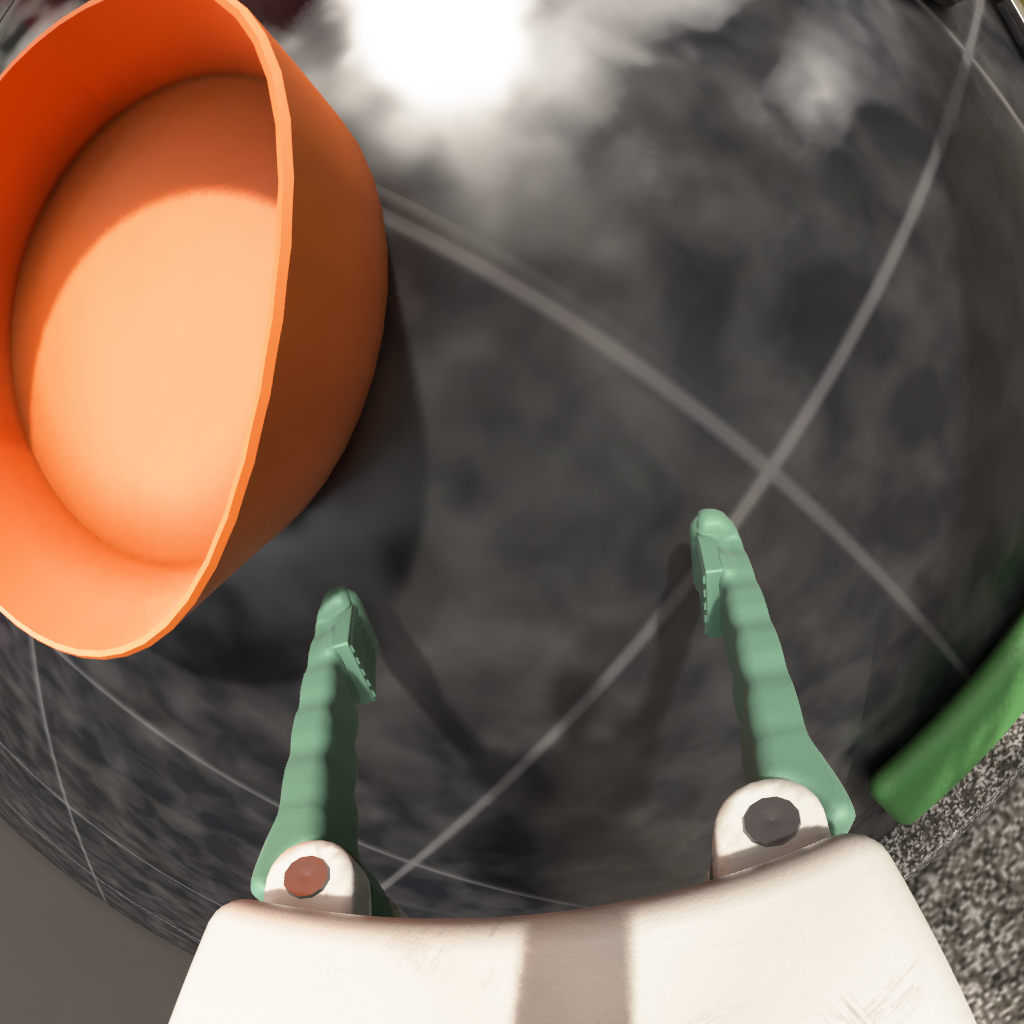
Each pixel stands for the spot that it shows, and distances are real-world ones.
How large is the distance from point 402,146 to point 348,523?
0.527 feet

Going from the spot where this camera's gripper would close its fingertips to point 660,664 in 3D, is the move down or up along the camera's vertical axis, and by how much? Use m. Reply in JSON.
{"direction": "down", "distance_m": 0.048}

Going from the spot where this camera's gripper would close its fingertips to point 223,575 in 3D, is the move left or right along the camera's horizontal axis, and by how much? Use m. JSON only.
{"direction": "left", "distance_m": 0.095}

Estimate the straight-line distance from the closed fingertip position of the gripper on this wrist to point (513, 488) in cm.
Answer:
4.1

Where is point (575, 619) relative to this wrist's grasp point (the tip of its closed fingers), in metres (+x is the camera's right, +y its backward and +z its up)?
(0.024, -0.036, -0.021)

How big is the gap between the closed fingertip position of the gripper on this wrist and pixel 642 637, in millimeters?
76

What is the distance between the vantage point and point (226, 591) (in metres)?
0.208

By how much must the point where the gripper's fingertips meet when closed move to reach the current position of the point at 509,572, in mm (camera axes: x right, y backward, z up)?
(-7, -29, 2)

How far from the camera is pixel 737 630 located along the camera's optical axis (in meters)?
0.106

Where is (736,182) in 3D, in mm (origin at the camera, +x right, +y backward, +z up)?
(93, -147, 137)

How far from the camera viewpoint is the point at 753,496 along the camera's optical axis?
0.628 feet

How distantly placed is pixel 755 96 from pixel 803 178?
4.4 centimetres

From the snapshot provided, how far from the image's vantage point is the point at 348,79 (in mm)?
131

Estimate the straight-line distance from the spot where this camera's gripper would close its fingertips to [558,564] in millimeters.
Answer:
31

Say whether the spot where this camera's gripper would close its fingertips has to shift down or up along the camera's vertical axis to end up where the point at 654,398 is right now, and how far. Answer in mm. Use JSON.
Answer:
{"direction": "up", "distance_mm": 73}

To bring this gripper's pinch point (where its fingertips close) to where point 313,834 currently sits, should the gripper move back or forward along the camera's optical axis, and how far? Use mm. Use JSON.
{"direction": "back", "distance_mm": 103}

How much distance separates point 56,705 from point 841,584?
599mm

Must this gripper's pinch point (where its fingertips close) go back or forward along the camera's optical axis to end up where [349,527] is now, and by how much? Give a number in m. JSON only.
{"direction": "forward", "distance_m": 0.022}

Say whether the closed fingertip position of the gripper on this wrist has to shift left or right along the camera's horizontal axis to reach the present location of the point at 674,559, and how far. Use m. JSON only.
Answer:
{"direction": "right", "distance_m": 0.067}

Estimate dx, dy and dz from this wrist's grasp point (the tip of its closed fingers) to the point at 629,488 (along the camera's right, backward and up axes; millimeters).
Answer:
(43, -16, 38)
